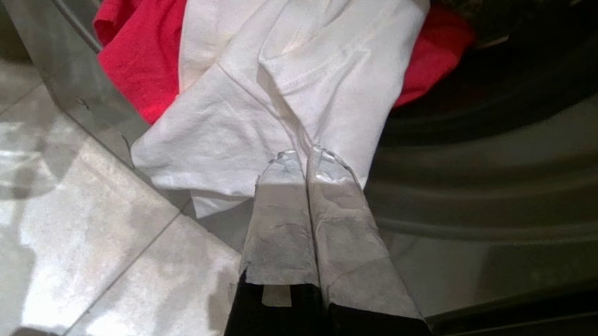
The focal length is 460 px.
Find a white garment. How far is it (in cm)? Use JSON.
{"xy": [303, 24], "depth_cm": 33.1}
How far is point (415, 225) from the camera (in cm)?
37.2
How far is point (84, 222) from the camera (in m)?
0.711
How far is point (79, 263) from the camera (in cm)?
68.6
